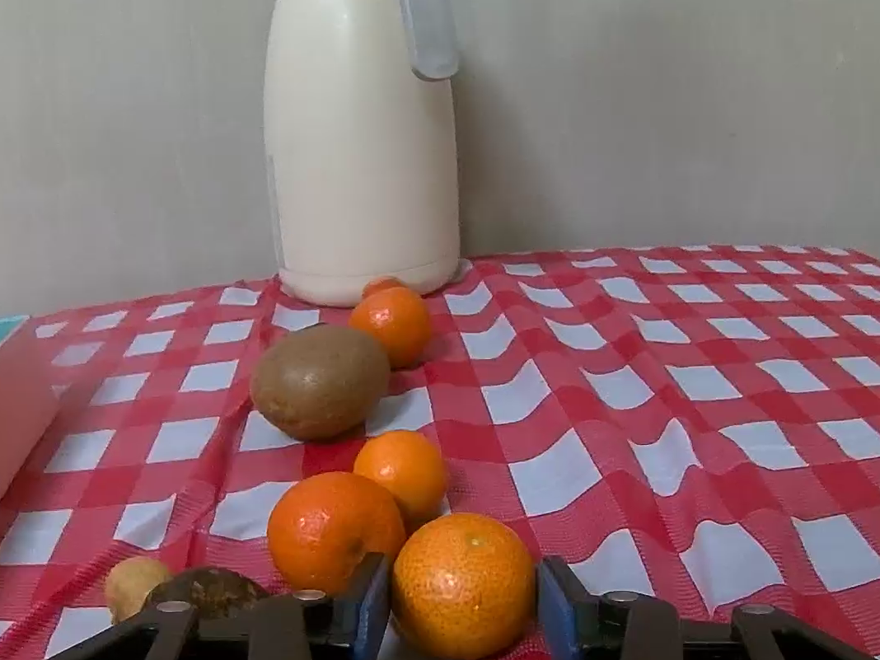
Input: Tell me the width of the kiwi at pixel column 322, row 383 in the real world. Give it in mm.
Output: The estimated width of the kiwi at pixel column 322, row 383 is 60 millimetres.
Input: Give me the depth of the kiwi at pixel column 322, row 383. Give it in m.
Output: Measured from the camera, the kiwi at pixel column 322, row 383 is 0.241 metres away.
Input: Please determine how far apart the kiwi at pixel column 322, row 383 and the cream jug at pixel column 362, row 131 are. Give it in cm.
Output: The Euclidean distance from the kiwi at pixel column 322, row 383 to the cream jug at pixel column 362, row 131 measures 18.4 centimetres.
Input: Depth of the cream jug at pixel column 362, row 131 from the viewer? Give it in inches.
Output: The estimated depth of the cream jug at pixel column 362, row 131 from the camera is 13.2 inches.
